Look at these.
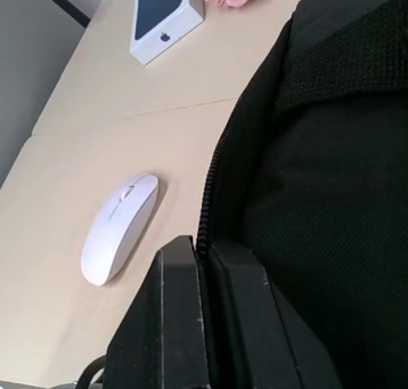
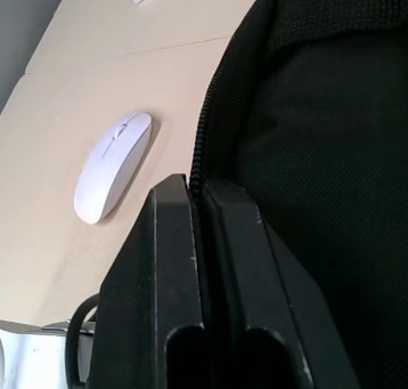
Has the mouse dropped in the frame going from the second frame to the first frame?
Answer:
Yes
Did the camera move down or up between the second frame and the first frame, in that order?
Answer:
Up
